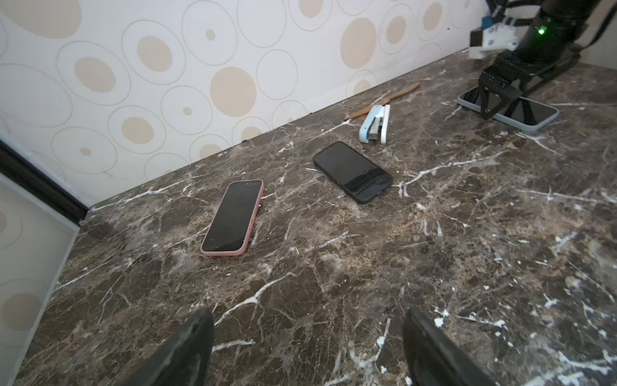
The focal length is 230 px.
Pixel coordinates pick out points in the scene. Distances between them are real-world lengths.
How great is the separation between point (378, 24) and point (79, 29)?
60.8 centimetres

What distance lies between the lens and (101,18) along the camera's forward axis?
1.263 feet

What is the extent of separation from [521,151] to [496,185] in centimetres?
9.0

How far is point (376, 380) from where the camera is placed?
22.1 centimetres

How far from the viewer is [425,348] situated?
7.8cm

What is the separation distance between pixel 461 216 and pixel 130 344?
0.46 m

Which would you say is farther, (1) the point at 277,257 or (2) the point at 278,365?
(1) the point at 277,257

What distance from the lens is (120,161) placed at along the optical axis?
518mm

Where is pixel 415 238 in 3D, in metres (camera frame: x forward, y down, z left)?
(0.306, 0.057, -0.143)

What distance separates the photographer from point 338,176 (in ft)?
1.32

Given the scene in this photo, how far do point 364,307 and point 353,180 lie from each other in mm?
192

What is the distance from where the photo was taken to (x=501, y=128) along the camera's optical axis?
16.06 inches

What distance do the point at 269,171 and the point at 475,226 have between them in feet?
1.16

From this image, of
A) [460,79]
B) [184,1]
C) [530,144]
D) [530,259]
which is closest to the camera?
[530,259]

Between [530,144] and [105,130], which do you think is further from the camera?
[105,130]

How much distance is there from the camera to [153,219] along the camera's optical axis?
1.445 ft

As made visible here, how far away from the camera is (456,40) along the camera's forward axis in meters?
0.67

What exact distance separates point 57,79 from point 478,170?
73.9 cm

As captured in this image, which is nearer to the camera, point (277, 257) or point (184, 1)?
point (277, 257)

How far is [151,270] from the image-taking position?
0.36 m

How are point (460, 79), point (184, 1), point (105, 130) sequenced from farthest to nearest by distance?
point (460, 79)
point (105, 130)
point (184, 1)

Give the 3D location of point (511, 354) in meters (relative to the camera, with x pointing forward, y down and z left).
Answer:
(0.214, 0.140, -0.189)

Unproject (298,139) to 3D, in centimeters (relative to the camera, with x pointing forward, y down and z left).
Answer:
(51.9, -11.4, 2.2)
